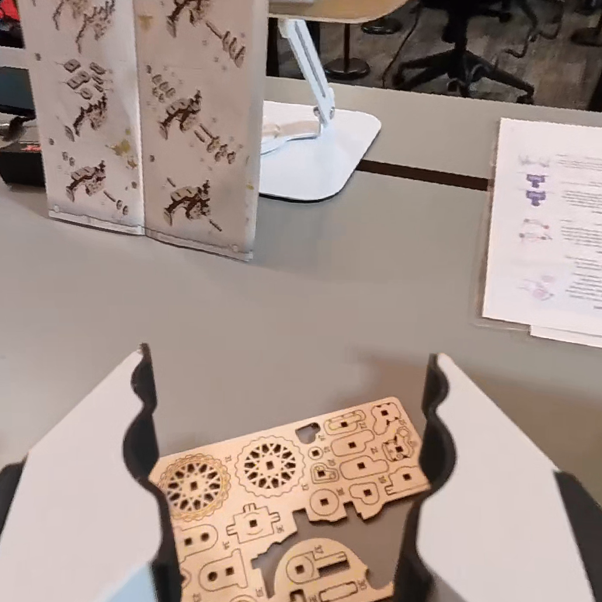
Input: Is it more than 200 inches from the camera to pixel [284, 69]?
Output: no
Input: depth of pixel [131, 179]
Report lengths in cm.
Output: 35.3 centimetres
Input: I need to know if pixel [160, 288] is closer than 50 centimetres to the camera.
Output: yes
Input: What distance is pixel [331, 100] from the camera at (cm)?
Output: 45.3 centimetres
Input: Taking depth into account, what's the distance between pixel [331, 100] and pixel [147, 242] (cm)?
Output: 21.1 centimetres
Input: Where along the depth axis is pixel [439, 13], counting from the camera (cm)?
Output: 346.3 centimetres
